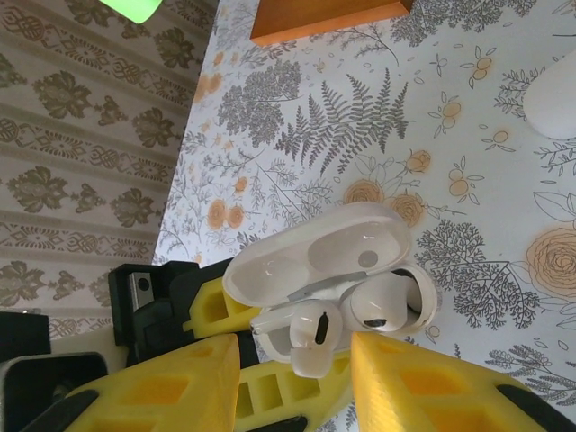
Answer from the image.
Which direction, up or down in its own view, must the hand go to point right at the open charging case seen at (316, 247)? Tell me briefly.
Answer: Move up in the image.
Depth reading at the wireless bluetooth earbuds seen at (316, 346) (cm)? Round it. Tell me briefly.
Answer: Around 10 cm.
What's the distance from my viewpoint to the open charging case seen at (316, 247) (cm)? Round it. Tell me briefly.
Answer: 10 cm from the camera.
